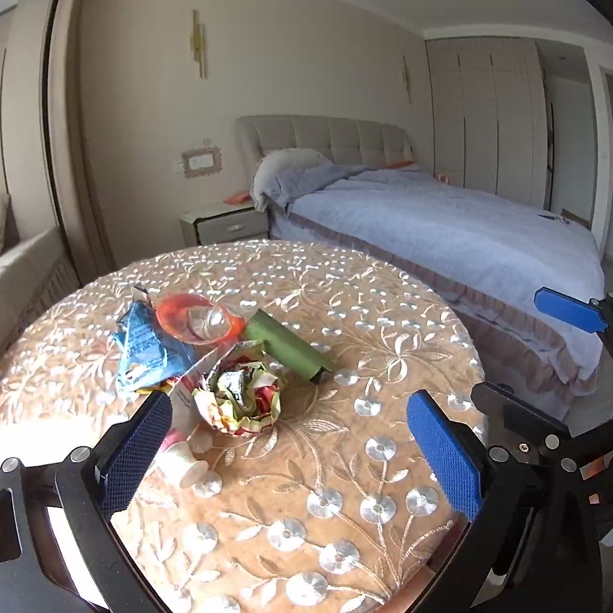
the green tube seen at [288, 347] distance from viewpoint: 251 millimetres
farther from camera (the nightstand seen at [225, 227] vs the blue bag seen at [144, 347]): The nightstand
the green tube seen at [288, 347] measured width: 30 millimetres
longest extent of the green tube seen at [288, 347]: 81 millimetres
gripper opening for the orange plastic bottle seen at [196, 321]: 43 millimetres
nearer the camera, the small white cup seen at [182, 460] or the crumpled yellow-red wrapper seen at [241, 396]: The small white cup
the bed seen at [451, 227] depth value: 872 millimetres
